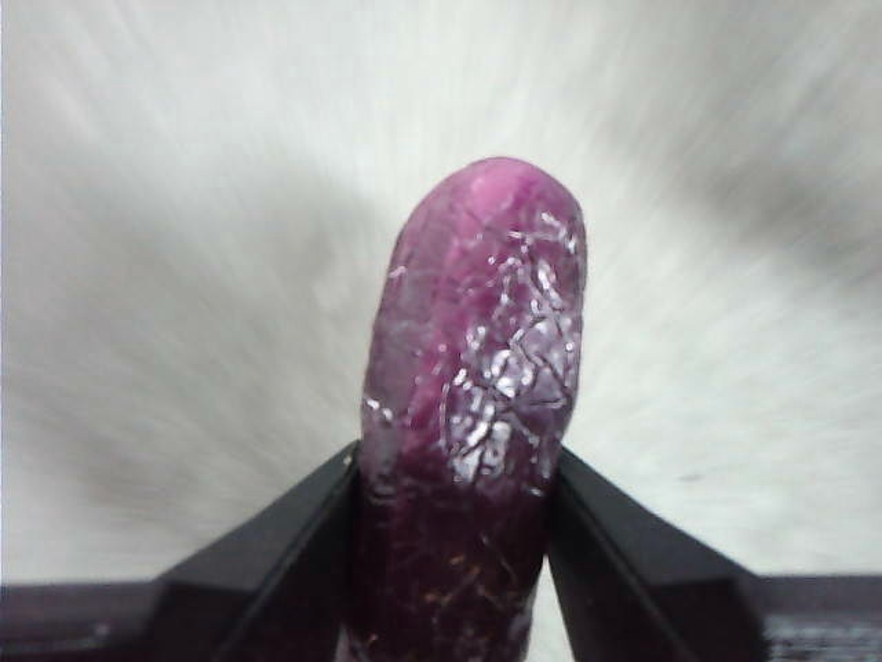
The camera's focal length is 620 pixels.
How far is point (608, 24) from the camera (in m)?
0.32
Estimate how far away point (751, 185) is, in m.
0.30
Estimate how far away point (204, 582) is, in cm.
7.6
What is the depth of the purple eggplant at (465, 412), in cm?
10.2
